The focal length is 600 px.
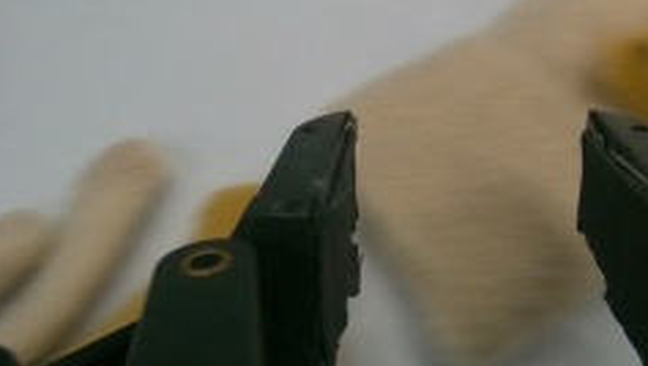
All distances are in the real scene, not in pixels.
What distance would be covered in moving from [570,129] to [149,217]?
0.109 m

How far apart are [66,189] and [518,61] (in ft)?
0.413

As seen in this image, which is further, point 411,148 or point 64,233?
point 64,233

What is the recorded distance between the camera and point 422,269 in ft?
0.409

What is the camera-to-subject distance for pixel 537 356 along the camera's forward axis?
12.6 cm

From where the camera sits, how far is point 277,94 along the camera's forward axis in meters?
0.176

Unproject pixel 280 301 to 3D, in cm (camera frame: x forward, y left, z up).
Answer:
(7.5, 0.5, -1.4)

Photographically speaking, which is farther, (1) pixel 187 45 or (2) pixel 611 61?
(1) pixel 187 45

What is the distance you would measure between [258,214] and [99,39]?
0.497 feet

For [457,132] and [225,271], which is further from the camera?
[457,132]

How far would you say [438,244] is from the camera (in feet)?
0.409

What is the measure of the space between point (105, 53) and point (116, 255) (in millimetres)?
71

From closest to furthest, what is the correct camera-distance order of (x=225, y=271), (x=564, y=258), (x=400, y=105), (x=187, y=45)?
1. (x=225, y=271)
2. (x=564, y=258)
3. (x=400, y=105)
4. (x=187, y=45)

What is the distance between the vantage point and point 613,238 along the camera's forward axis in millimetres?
81

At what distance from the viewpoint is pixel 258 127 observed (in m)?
0.172

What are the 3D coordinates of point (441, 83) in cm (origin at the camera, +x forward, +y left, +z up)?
(14.3, -2.9, 2.5)

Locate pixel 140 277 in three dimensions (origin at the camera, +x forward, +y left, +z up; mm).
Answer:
(157, 44, -23)

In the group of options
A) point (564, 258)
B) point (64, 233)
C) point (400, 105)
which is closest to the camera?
point (564, 258)

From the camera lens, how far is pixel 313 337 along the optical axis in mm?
75

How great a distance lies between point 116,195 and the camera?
16.5 cm

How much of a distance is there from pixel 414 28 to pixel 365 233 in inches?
2.80

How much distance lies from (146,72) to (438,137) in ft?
0.328

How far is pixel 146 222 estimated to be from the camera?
0.164 meters
